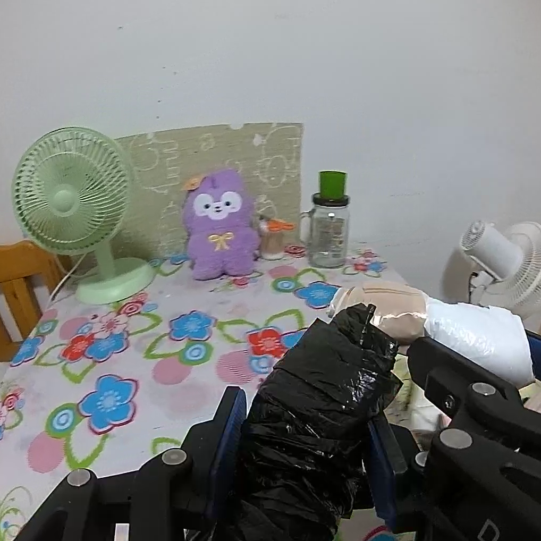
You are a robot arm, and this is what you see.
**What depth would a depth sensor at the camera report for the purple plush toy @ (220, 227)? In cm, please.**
58.3

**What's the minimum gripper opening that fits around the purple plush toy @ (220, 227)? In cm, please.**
13.4

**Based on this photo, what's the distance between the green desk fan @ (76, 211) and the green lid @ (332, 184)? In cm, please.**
44.5

